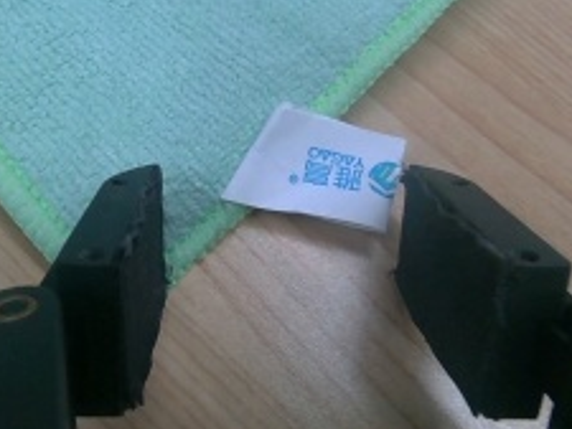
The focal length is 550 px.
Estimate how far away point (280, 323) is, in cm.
10.7
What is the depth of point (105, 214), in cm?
7.9
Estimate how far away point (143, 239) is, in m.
0.078
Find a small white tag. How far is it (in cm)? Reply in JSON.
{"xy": [321, 168], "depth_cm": 10.3}
